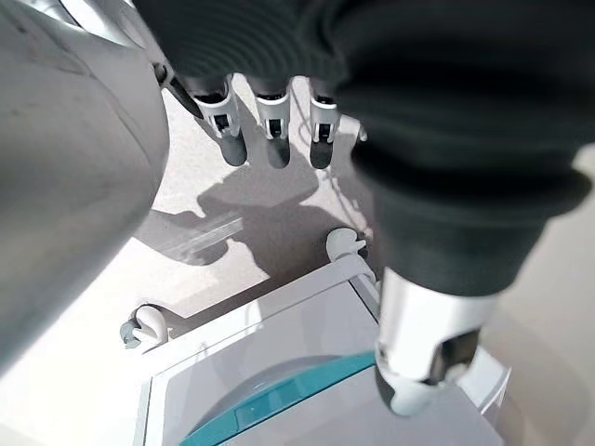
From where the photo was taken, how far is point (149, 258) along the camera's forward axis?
2.373ft

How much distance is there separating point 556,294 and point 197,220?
0.712m

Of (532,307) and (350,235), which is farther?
(350,235)

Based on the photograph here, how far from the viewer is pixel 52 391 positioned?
83.2 centimetres

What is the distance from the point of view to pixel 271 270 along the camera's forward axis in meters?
0.806

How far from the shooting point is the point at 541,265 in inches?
17.83

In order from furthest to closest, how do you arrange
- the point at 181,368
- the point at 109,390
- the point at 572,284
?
the point at 109,390 → the point at 181,368 → the point at 572,284

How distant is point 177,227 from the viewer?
2.303ft

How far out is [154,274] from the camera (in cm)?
74.5

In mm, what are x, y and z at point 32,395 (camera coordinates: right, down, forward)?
(-737, 436, 821)

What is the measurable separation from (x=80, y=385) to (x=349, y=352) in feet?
2.706

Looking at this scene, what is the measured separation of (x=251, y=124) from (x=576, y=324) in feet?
2.245

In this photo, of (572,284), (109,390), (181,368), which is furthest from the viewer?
(109,390)

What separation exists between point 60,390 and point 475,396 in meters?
1.047

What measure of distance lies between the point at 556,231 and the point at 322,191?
0.456 m

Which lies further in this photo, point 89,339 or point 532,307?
point 89,339

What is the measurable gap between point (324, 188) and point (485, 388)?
1.681 feet

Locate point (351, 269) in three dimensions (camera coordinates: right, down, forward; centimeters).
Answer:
(14.7, 6.2, 67.7)

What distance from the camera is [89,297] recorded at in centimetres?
73.1

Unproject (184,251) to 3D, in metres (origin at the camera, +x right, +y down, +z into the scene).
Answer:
(-0.273, 0.019, 0.734)

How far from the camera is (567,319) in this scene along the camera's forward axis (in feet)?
1.466

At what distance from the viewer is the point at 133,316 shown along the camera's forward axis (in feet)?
2.569
